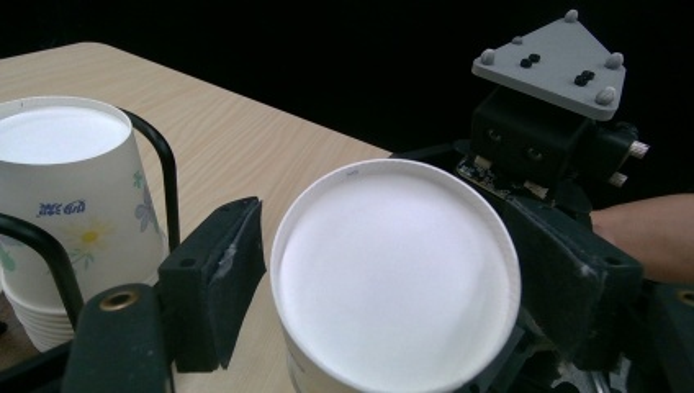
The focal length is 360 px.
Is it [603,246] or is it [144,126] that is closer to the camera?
[603,246]

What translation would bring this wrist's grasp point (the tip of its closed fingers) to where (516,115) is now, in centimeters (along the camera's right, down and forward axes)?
(5.9, -4.1, 3.0)

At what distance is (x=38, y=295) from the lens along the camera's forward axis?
15.9 cm

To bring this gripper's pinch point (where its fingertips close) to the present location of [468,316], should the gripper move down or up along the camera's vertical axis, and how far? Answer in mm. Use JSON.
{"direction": "down", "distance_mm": 18}

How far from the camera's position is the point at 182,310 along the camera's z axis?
68mm

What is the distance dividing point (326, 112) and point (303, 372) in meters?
0.890

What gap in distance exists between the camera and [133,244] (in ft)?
0.561

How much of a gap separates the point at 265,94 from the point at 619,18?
0.791 meters

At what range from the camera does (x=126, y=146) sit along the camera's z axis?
0.149 m

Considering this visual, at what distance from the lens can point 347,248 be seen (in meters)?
0.081

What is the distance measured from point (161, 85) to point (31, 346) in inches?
14.55

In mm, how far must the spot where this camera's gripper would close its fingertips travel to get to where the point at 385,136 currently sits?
806

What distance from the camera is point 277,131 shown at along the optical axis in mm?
465

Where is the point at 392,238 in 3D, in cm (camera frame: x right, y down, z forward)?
(1.0, 1.0, 8.2)

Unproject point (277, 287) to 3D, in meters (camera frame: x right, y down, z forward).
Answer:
(-0.015, 0.019, 0.075)

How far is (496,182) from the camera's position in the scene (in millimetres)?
169

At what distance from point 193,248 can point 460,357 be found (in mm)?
58

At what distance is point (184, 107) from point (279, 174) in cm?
16.7

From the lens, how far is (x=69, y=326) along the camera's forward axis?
0.172 meters

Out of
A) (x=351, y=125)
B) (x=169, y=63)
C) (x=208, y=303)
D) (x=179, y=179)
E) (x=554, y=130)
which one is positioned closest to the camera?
(x=208, y=303)

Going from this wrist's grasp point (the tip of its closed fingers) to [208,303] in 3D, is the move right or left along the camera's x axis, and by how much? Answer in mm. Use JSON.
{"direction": "left", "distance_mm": 36}

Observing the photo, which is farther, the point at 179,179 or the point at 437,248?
the point at 179,179

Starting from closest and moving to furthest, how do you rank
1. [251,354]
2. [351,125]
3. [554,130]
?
[554,130] → [251,354] → [351,125]

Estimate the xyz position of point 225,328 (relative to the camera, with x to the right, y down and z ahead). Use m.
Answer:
(-0.026, 0.028, 0.076)

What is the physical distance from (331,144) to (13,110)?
1.153 ft

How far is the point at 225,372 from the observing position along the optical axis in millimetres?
223
